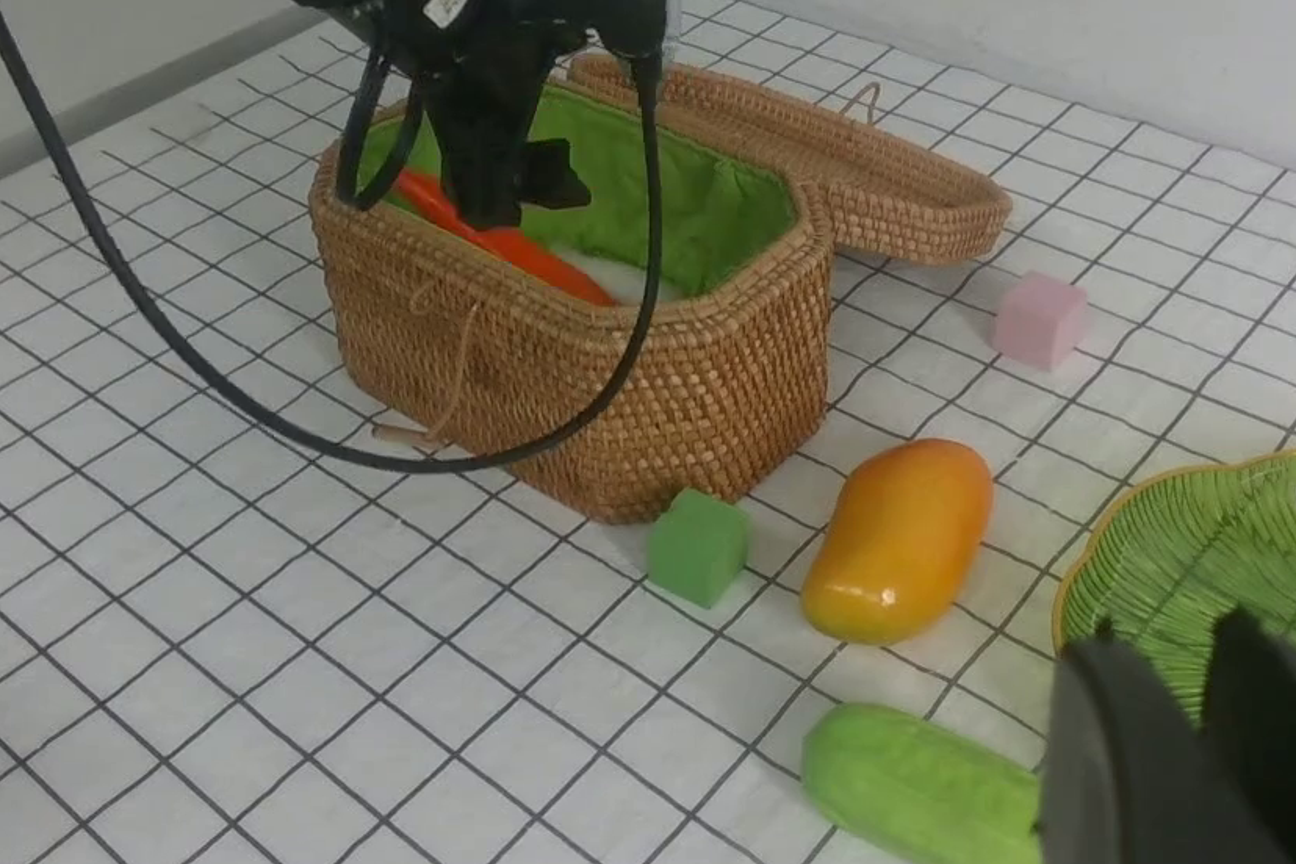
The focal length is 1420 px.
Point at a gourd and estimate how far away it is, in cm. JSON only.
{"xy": [930, 797], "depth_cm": 52.6}
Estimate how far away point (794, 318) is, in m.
0.67
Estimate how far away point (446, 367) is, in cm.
70.6
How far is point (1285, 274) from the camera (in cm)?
82.3
